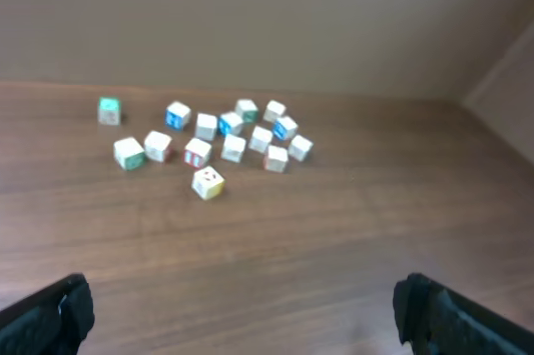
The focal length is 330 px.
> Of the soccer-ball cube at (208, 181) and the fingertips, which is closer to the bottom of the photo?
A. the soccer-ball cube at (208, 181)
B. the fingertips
B.
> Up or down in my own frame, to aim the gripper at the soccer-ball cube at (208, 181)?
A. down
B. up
A.
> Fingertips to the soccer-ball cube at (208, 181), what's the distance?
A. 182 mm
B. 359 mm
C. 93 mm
B.
